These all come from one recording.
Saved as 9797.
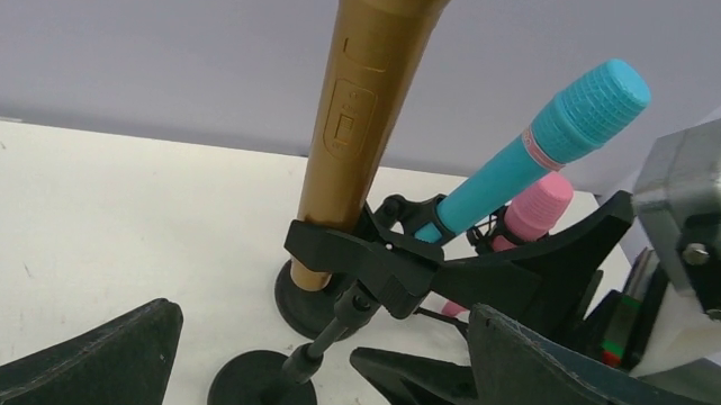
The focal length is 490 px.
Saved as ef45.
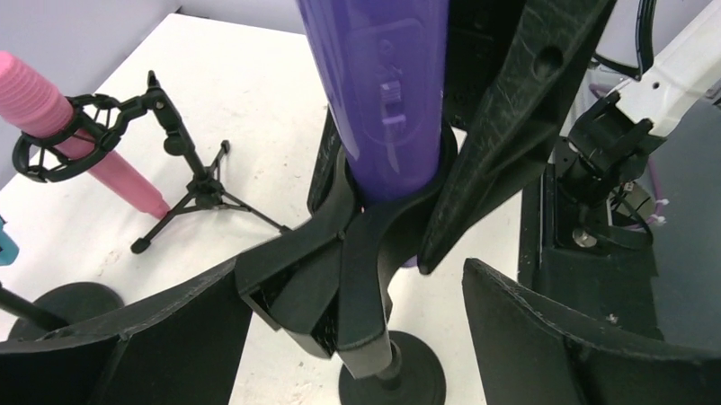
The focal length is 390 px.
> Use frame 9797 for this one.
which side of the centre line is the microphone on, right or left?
Right
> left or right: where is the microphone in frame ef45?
Left
